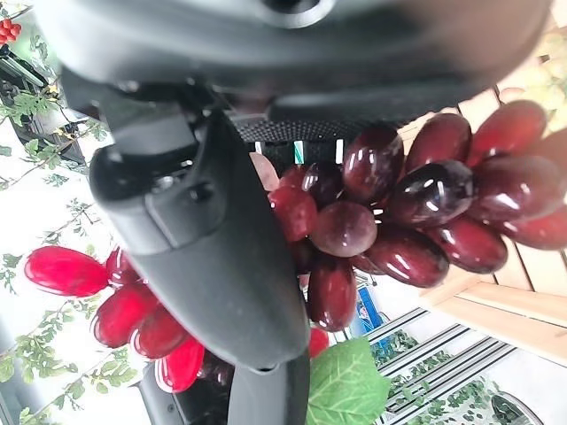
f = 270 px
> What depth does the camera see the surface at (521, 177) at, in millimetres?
85 millimetres
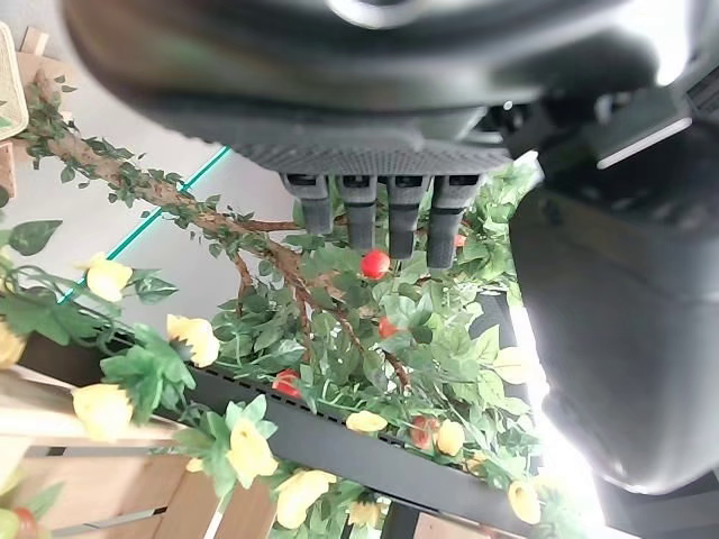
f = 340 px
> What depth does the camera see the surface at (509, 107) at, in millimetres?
56 millimetres
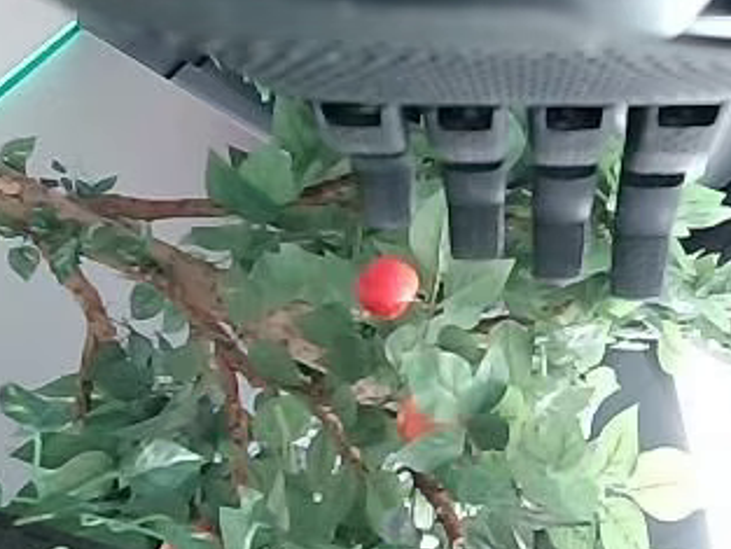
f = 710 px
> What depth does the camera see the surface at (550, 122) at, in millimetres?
124 millimetres
